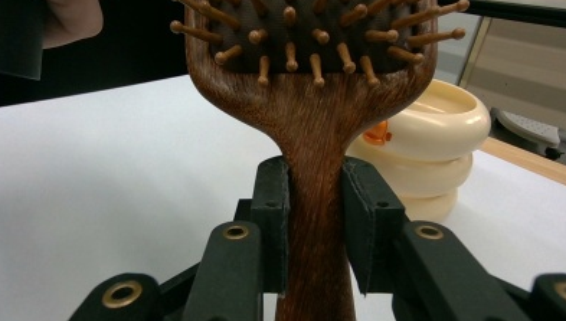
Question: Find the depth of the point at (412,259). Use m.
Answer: Close to 0.063 m.

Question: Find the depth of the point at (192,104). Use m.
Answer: Close to 0.433 m.

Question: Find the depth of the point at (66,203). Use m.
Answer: Close to 0.258 m.

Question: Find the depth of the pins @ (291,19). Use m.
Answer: Close to 0.084 m.

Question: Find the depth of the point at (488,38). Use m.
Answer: Close to 1.194 m.

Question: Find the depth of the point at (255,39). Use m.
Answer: Close to 0.084 m.

